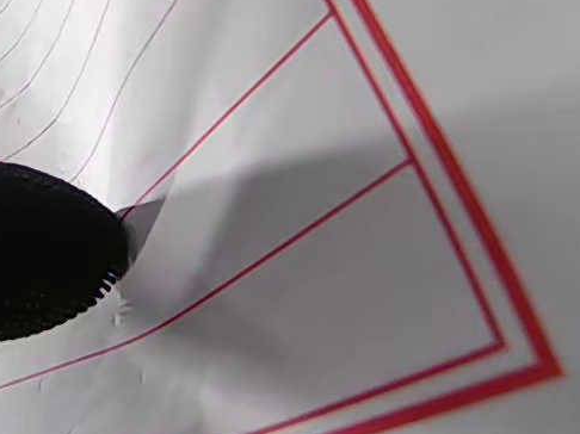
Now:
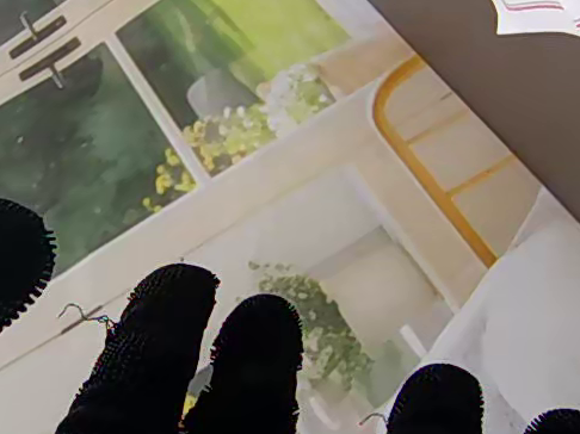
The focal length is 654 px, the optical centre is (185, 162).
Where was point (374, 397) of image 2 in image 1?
hidden
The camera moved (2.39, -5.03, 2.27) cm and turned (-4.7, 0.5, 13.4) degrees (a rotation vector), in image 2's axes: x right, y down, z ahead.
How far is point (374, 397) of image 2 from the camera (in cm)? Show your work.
In image 1: hidden, so can't triangulate
Depth by eye ≈ 45.2 cm
